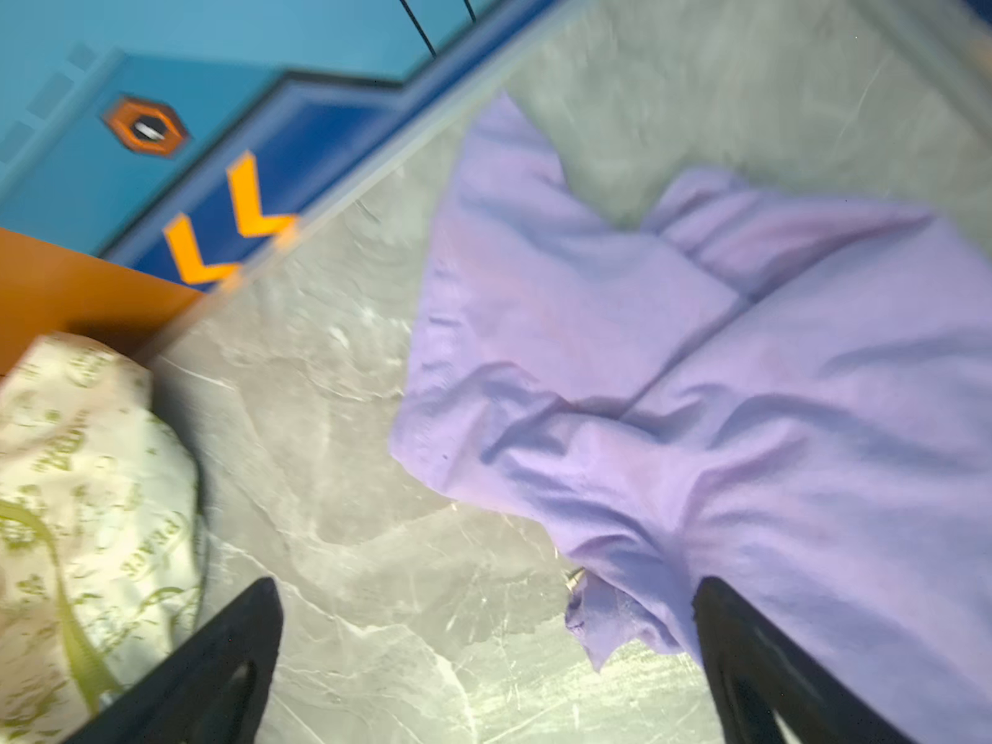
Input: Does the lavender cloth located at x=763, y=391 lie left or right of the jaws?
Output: I'm going with right.
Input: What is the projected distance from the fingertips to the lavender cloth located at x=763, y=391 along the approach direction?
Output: Looks like 8.9 cm.
